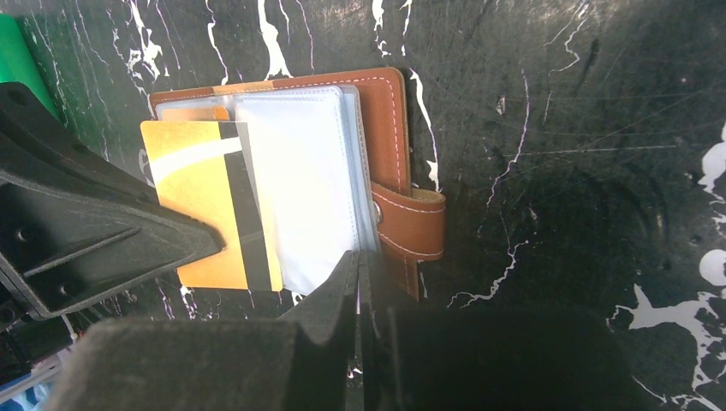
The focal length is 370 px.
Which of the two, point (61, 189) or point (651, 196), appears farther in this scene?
point (61, 189)

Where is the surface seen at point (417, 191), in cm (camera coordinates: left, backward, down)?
(-1.9, -13.2, -0.6)

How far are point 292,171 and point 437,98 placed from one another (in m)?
0.063

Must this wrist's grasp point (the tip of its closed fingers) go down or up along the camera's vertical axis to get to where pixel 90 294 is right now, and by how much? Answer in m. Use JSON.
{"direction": "down", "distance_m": 0.022}

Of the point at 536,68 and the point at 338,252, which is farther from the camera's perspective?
the point at 338,252

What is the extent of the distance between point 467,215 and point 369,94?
0.173 ft

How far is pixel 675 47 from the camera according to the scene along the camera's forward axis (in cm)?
8.3

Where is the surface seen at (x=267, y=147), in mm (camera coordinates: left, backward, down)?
(39, -149, -25)

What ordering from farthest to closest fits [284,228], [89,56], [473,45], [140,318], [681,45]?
[140,318], [89,56], [284,228], [473,45], [681,45]

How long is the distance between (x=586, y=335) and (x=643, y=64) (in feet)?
0.278

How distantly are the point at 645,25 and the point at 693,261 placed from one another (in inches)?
2.36

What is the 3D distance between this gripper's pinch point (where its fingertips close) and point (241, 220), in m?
0.053

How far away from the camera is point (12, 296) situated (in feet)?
0.527

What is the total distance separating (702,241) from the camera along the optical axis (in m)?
0.092

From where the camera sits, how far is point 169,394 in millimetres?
30

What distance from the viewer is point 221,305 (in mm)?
254

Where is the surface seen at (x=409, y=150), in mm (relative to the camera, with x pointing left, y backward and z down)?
(-16, -130, -21)

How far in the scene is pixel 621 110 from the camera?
0.303 feet

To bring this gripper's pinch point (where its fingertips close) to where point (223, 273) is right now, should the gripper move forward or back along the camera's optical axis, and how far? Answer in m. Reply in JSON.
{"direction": "forward", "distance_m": 0.033}

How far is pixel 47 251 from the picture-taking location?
16.4cm

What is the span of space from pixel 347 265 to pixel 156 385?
0.092m

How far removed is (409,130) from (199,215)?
0.107 m

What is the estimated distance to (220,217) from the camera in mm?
170

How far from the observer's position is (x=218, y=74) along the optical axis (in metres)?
0.175

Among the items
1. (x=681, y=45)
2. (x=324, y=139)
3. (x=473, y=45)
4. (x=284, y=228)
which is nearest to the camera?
(x=681, y=45)

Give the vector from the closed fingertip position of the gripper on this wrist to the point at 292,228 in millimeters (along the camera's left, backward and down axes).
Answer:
(23, -12, -9)

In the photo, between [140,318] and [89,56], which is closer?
[89,56]
